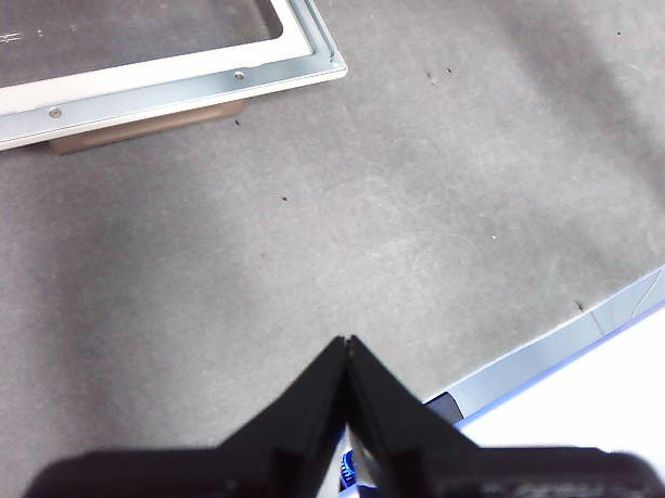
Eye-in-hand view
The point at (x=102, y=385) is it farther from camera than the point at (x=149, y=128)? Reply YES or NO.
NO
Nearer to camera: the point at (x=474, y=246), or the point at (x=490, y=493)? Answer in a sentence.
Comparing the point at (x=474, y=246) with the point at (x=490, y=493), the nearer to the camera is the point at (x=490, y=493).
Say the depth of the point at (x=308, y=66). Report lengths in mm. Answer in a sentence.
The distance between the lens and the point at (x=308, y=66) is 370 mm.
